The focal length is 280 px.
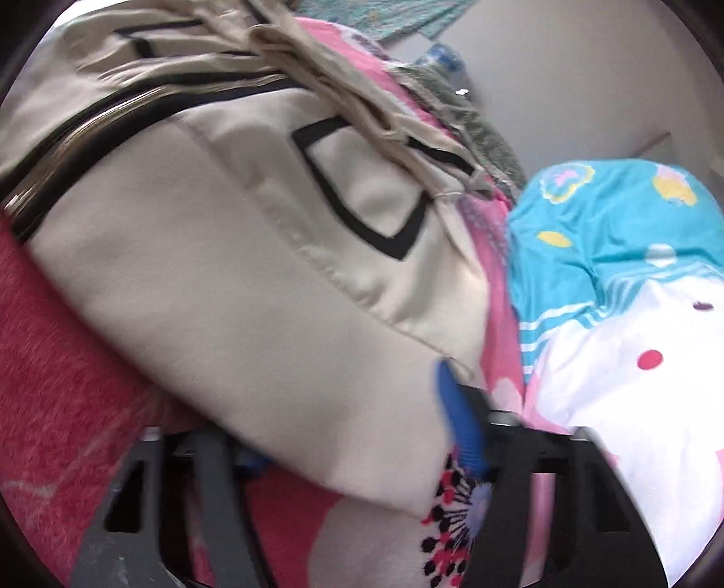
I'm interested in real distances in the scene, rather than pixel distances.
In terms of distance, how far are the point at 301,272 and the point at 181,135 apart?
76 mm

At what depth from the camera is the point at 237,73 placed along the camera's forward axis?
126 millimetres

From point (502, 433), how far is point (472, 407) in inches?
0.60

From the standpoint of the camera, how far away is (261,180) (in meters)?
0.105

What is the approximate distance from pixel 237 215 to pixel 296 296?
37 mm

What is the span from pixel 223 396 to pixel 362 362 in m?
0.053

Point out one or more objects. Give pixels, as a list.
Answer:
- turquoise patterned cloth (611, 226)

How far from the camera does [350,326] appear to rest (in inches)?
4.26

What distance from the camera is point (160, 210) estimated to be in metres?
0.068

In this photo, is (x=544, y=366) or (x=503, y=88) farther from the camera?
(x=503, y=88)

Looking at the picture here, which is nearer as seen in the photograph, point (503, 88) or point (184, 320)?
point (184, 320)

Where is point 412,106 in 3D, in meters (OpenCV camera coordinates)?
(0.083, -0.349, 0.424)

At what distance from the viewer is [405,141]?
202 mm

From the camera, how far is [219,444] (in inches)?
2.41

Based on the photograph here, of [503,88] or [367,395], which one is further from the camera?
[503,88]

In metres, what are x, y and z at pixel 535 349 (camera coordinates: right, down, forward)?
(0.172, 0.054, 0.246)

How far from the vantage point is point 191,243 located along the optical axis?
74mm

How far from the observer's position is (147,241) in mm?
63
